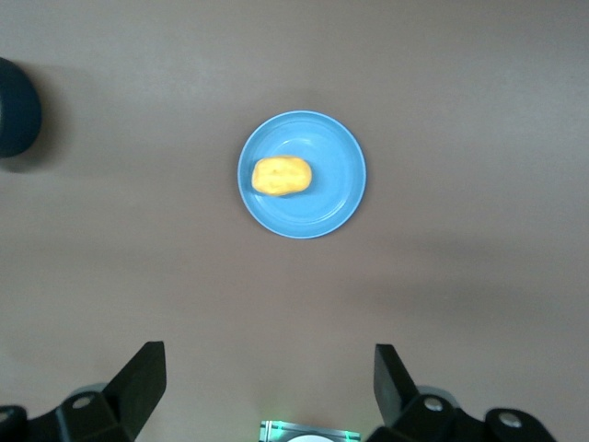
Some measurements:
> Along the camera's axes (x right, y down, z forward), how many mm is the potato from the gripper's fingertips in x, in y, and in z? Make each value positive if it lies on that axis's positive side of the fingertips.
(-15, -129, 363)
